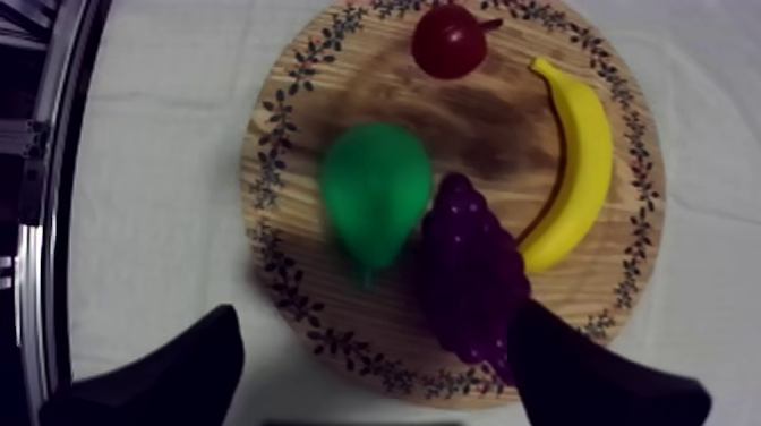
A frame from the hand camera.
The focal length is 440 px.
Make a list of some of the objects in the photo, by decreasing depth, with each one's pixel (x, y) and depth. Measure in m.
round wooden plate: [497, 125]; 0.286 m
yellow banana: [586, 184]; 0.259 m
red cherry: [449, 42]; 0.245 m
purple grape bunch: [473, 282]; 0.238 m
green pear: [376, 179]; 0.226 m

